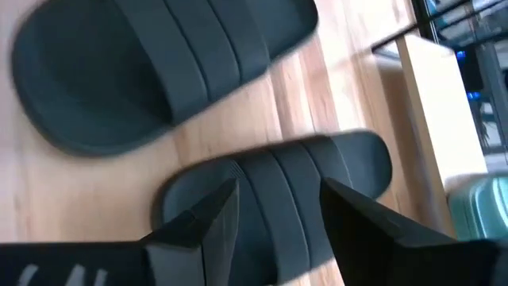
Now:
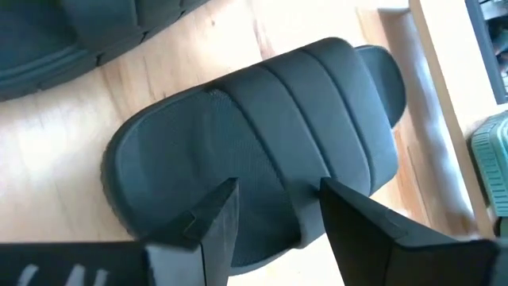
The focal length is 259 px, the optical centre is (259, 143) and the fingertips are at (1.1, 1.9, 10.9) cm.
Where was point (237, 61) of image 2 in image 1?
[262, 130]
